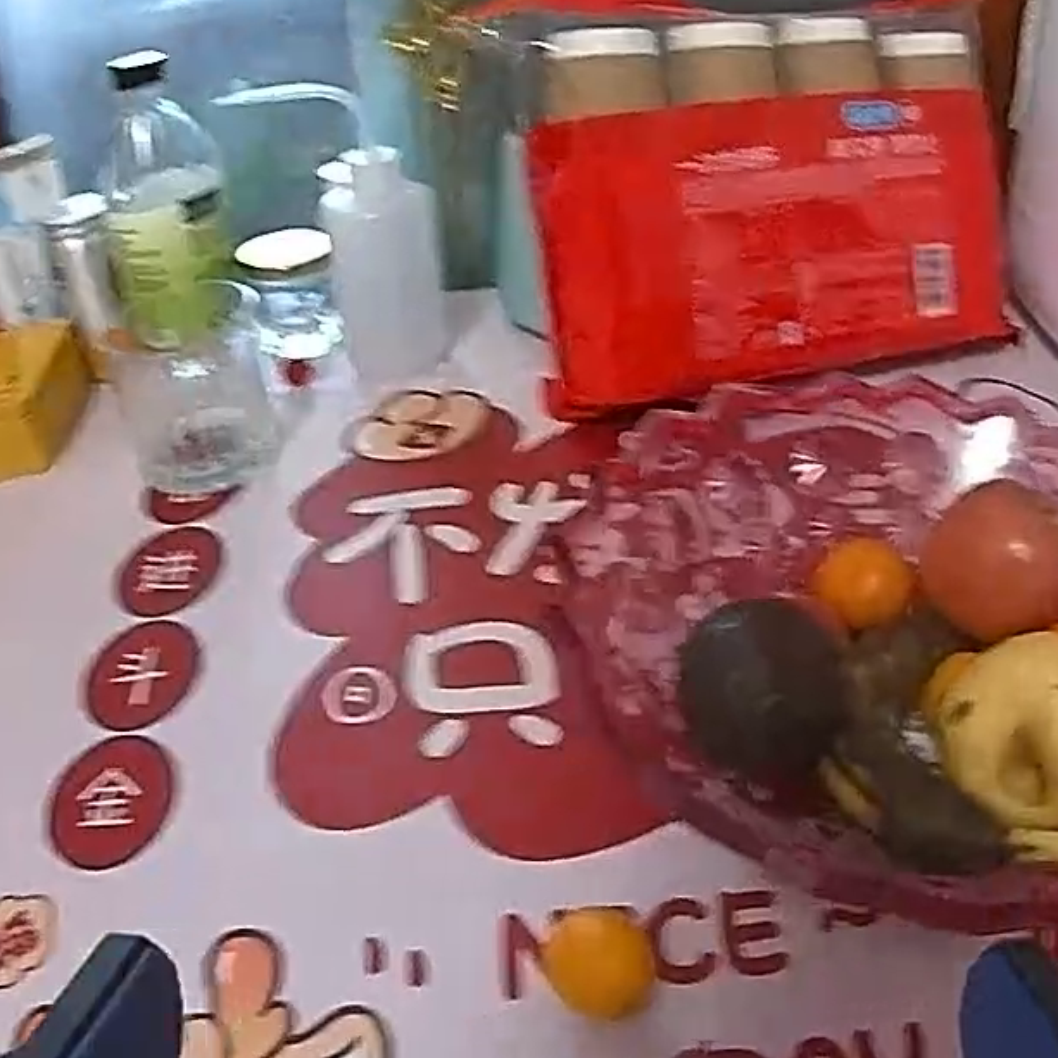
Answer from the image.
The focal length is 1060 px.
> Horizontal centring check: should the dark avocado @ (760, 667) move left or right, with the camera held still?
left
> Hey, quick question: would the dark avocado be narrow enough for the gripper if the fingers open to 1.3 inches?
No.
